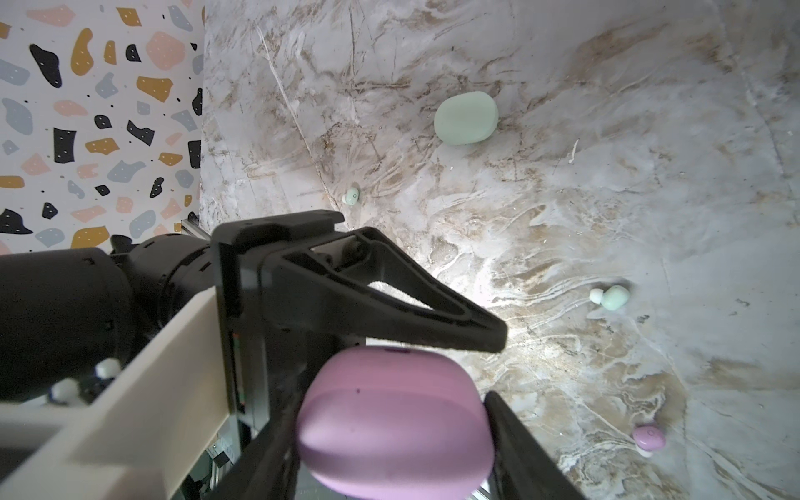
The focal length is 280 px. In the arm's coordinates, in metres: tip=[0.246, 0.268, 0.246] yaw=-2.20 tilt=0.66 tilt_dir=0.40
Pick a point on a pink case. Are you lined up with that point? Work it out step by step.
Pink case: pixel (396, 434)
Spot straight below the gripper: (390, 407)
Offset right in the picture ≈ 0.010 m
Offset up in the picture ≈ 0.005 m (as if seen from straight overhead; perspective puts the point's pixel below the landing spot)
Picture right, in the arm's axes = (cos(yaw), sin(yaw)) = (cos(-2.20), sin(-2.20)) = (-0.589, -0.808)
Picture up, in the arm's axes = (-sin(yaw), cos(yaw)) = (0.808, -0.589)
Move = offset right × picture right + offset up × picture up = 0.010 × (-0.589, -0.808) + 0.005 × (0.808, -0.589) = (-0.002, -0.011) m
New position = tip + move = (0.246, 0.268) + (-0.002, -0.011) = (0.244, 0.257) m
Distance to move = √((-0.002)² + (-0.011)²) = 0.011 m
Lined up (within 0.02 m)? 0.011 < 0.02, so yes
